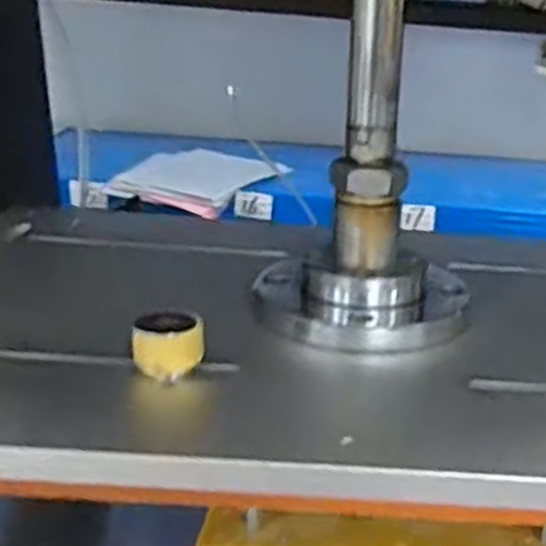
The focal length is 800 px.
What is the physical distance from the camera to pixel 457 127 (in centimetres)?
189.2

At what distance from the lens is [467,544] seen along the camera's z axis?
1.216ft

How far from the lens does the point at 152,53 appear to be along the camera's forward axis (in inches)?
73.63

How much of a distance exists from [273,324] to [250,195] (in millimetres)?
1049

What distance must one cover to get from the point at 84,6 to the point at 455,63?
0.778 metres

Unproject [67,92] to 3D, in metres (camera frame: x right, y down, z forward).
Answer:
(-0.420, -0.370, 1.852)

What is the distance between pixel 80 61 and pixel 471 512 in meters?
1.663

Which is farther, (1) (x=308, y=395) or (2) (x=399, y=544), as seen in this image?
(1) (x=308, y=395)

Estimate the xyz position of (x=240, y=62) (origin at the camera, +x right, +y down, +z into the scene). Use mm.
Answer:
(-62, -461, 1909)

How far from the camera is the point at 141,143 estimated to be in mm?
1803

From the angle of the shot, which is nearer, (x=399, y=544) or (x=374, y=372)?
(x=399, y=544)

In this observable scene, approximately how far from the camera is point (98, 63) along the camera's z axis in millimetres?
1852

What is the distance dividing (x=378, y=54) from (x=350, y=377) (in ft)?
0.585

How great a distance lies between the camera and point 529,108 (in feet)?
5.961

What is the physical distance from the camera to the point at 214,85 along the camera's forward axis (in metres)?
1.926

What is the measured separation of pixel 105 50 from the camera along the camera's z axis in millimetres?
1842

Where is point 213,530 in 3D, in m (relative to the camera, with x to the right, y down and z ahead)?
(-0.029, 0.124, 0.384)

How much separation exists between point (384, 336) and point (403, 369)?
2.3cm

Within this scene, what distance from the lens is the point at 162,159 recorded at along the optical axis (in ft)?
5.405

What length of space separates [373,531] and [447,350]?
128 millimetres
